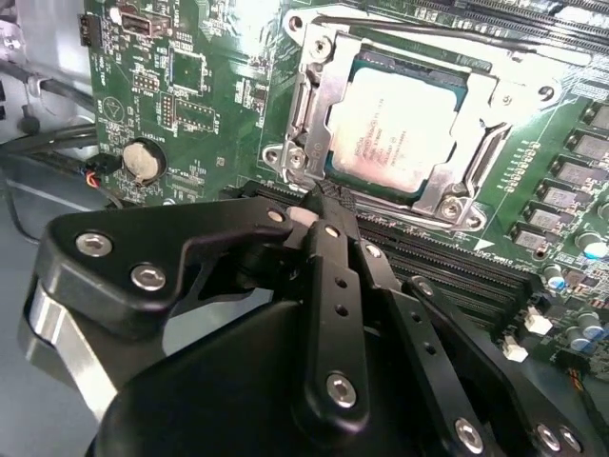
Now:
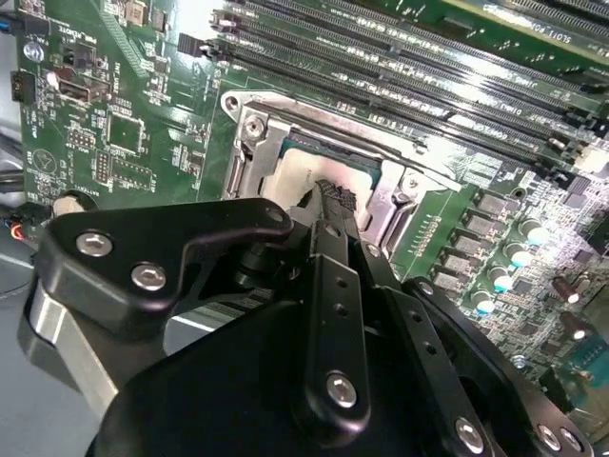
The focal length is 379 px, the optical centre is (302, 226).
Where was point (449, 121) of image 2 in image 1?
[556, 16]
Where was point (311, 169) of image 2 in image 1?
[384, 94]
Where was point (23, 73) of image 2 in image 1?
[89, 16]
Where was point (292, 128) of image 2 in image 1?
[363, 44]
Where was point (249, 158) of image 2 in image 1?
[316, 85]
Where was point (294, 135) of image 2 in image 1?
[365, 54]
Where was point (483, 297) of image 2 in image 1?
[593, 239]
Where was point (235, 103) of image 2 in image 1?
[299, 23]
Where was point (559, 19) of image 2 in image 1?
out of view
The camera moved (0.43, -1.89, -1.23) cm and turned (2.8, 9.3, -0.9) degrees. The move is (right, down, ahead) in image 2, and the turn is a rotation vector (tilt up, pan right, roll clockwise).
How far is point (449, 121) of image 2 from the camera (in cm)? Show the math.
In image 1: (556, 16)
Lens distortion: small
Without the rotation = (556, 16) rotated by (-2.8, -9.3, 0.9) degrees = (473, 59)
Shift in y = 59 - 121 = -62 px
Pixels from centre = 59 - 226 = -167 px
Depth = (focal length * move down - pixels from centre * move ahead) / shift = (379 * (-1.89) - (-167) * (-1.23)) / (-62) = (-716.31 - 205.41) / (-62) = -921.72 / (-62) = 14.9 cm
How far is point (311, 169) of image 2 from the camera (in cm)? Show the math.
In image 1: (384, 94)
Lens distortion: small
Without the rotation = (384, 94) rotated by (-2.8, -9.3, 0.9) degrees = (322, 118)
Shift in y = 118 - 169 = -51 px
Pixels from centre = 118 - 226 = -108 px
Depth = (focal length * move down - pixels from centre * move ahead) / shift = (379 * (-1.89) - (-108) * (-1.23)) / (-51) = (-716.31 - 132.84) / (-51) = -849.15 / (-51) = 16.6 cm
